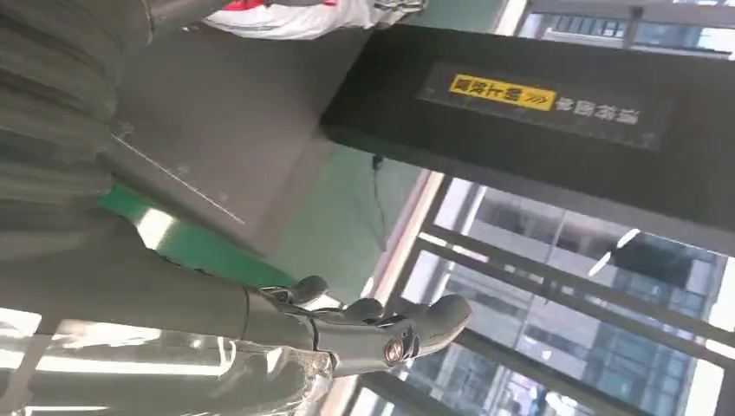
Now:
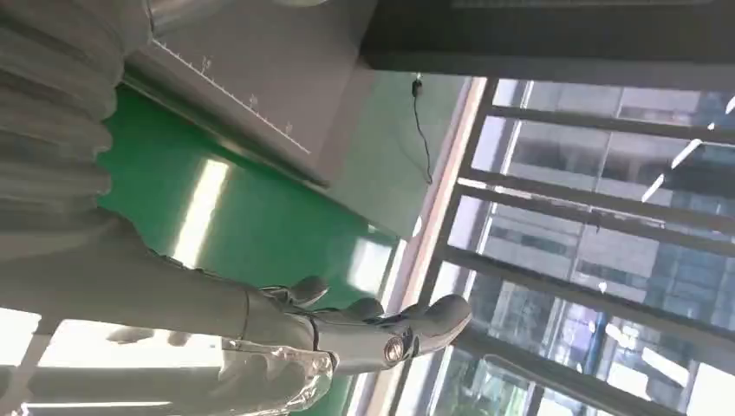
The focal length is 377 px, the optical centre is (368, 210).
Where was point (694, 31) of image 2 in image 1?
[635, 173]
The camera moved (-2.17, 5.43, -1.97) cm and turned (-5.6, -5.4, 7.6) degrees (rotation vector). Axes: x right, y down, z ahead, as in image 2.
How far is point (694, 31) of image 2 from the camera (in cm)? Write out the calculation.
Match in image 1: (635, 173)
Lens distortion: small
Without the rotation = (635, 173) rotated by (5.6, 5.4, -7.6) degrees = (688, 90)
Disparity in y = 90 − 31 = 59 px
Pixels from centre = 90 − 210 = -120 px
Depth = (focal length × move down − pixels from centre × move ahead) ÷ disparity = (377 × 5.43 − (-120) × (-1.97)) ÷ 59 = (2047.11 − 236.4) ÷ 59 = 1810.71 ÷ 59 = 30.7 cm
